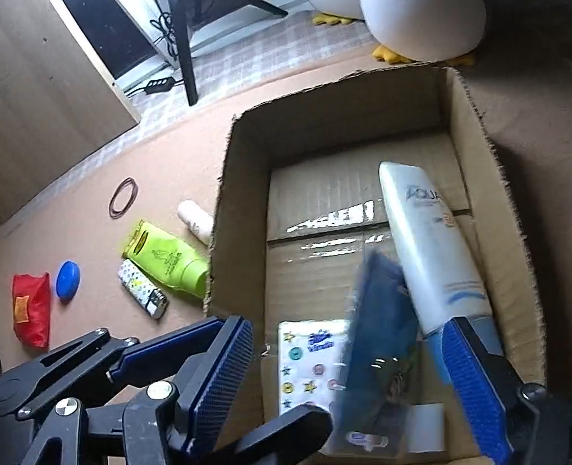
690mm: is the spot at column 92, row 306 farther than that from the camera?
no
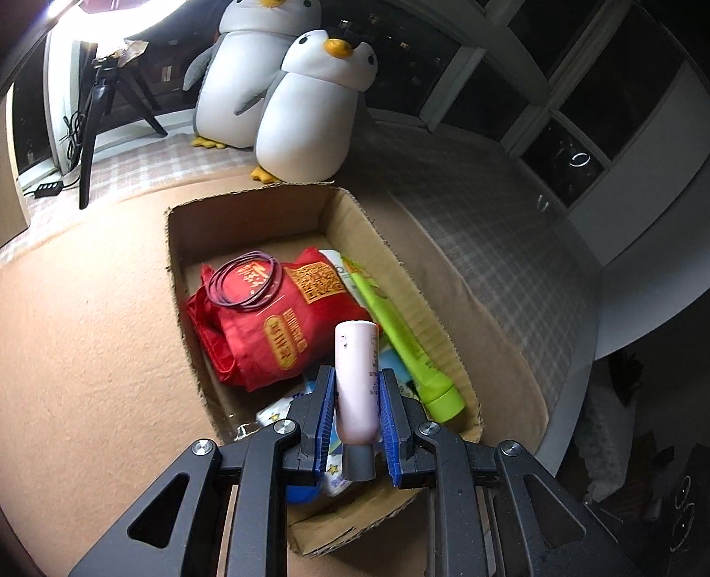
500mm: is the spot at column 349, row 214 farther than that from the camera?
no
